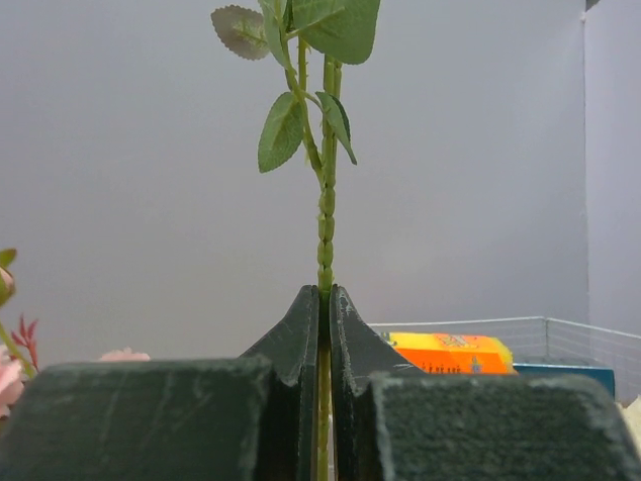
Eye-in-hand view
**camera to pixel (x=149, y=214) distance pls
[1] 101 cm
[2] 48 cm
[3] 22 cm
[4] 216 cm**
[2] 48 cm

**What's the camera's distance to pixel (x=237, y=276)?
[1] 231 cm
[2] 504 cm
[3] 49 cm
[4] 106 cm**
[3] 49 cm

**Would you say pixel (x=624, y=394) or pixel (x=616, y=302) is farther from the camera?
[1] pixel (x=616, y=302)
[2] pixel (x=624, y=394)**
[1] pixel (x=616, y=302)

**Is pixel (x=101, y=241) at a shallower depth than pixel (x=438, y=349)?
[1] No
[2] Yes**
[1] No

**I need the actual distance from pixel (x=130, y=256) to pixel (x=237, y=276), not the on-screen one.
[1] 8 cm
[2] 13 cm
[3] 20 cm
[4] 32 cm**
[2] 13 cm

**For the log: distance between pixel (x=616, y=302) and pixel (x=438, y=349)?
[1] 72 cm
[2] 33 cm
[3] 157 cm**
[2] 33 cm

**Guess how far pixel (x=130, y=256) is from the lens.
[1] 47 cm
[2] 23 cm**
[1] 47 cm

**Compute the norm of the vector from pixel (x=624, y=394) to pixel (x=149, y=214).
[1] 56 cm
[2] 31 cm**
[1] 56 cm

